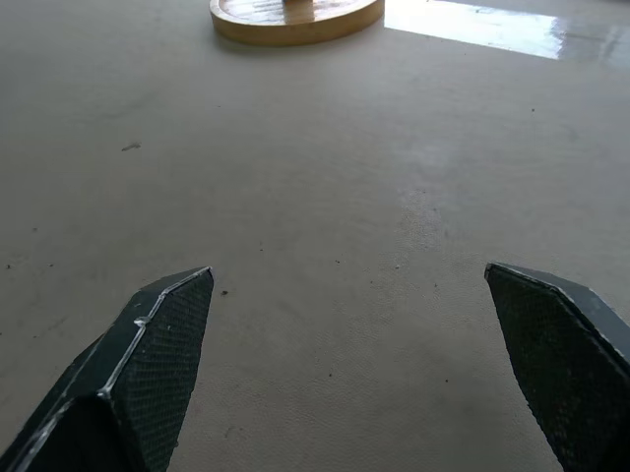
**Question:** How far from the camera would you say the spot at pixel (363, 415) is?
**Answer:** 0.099 metres

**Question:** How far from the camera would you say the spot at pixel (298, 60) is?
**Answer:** 0.244 metres

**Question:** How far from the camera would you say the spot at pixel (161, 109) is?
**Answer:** 0.216 metres

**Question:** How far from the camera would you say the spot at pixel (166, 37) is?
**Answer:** 0.290 metres

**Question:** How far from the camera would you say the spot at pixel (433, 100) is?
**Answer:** 0.197 metres

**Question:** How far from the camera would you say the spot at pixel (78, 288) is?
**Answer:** 0.137 metres

